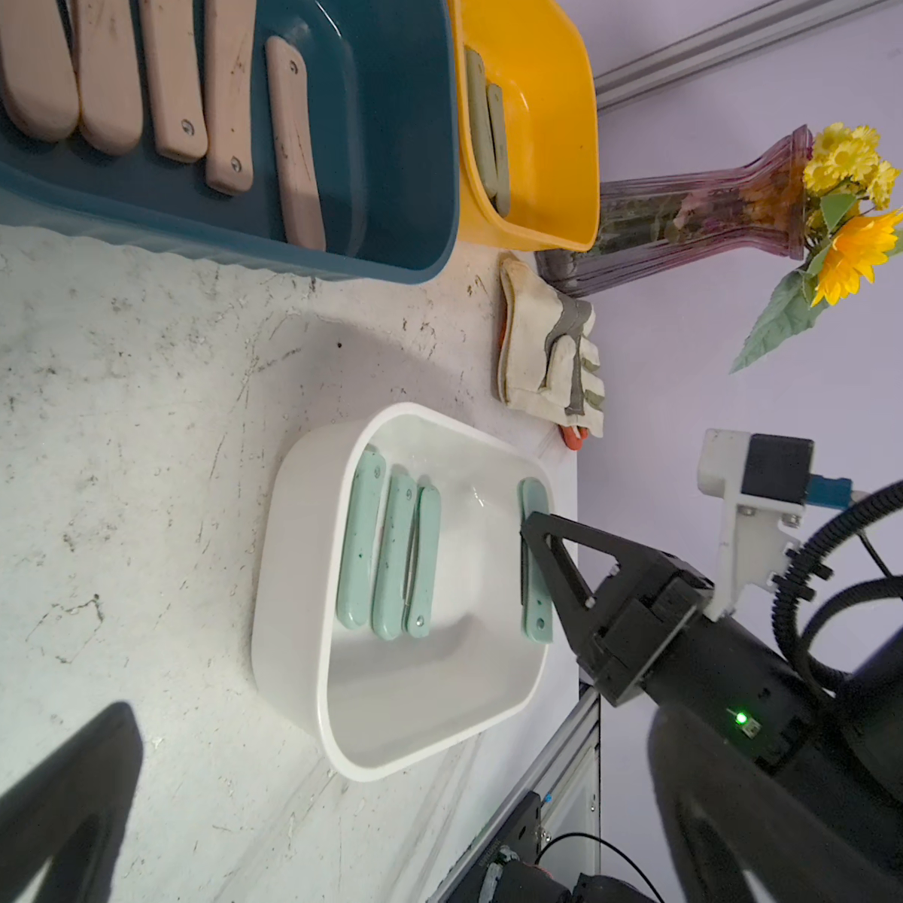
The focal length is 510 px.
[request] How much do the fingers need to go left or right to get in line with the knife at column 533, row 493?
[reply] Just about 9cm right.
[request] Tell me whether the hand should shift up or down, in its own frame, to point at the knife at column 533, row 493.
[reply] Shift down.
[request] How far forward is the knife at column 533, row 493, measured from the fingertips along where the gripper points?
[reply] Close to 24cm.
